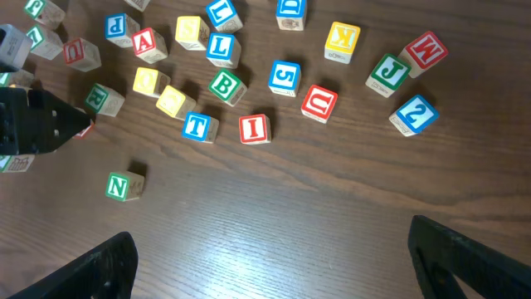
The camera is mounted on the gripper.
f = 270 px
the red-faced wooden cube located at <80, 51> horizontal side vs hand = left
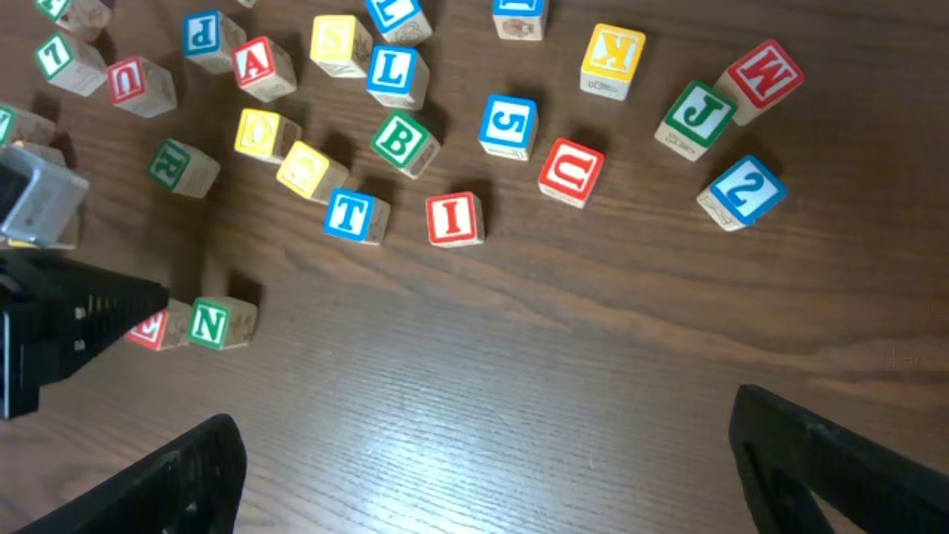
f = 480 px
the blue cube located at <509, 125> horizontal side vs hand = right
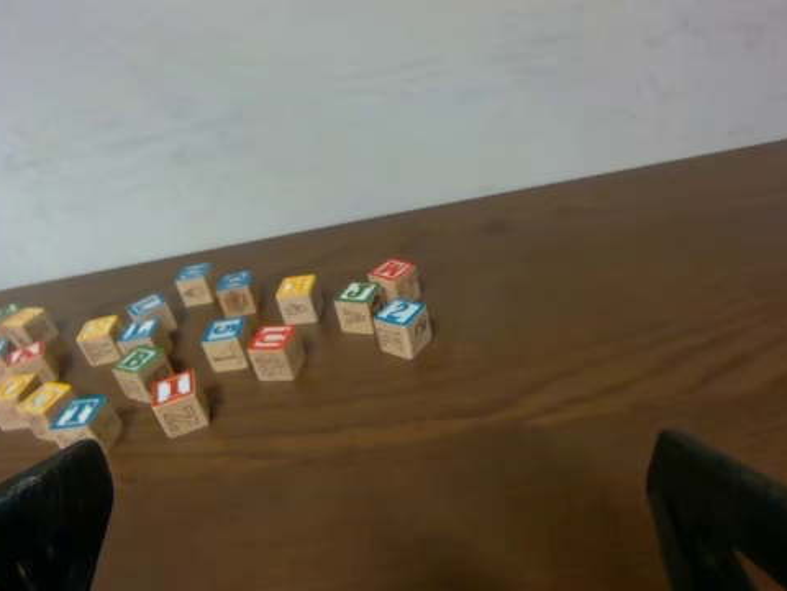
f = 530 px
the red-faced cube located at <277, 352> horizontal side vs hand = left
